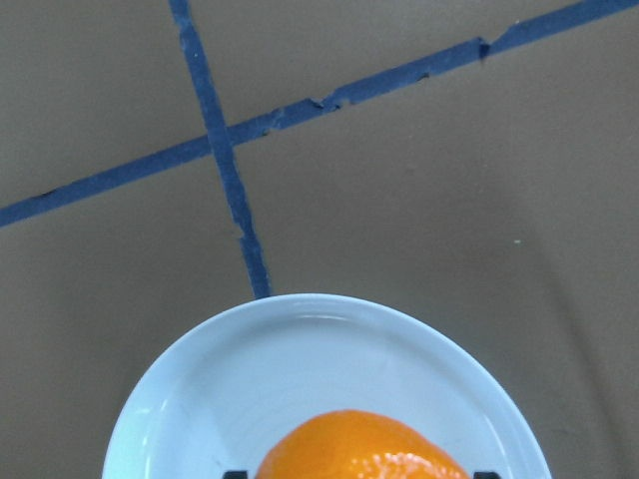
far object pixel (621, 33) vs pixel (330, 441) = pixel (621, 33)
pixel (327, 106) depth from viewpoint = 21.5cm
pixel (327, 106) → pixel (603, 323) length = 15.4cm
lens-to-pixel (603, 323) distance = 19.5cm
pixel (578, 408) z-depth = 19.5cm
pixel (474, 343) depth = 20.1cm
pixel (233, 85) depth from viewpoint = 22.3cm
pixel (474, 343) ↔ pixel (233, 85) distance = 16.4cm
